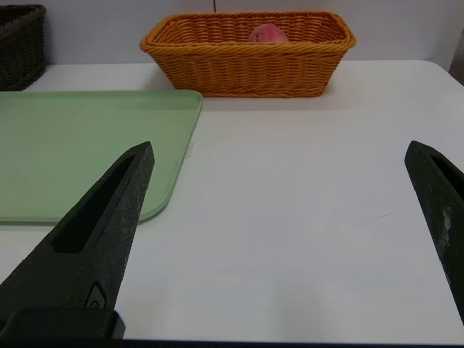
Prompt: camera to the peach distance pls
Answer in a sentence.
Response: That's 498 mm.

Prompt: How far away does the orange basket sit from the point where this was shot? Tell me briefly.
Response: Maybe 448 mm.

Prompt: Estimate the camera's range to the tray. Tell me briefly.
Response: Approximately 395 mm.

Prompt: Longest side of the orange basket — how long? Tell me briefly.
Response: 260 mm, roughly.

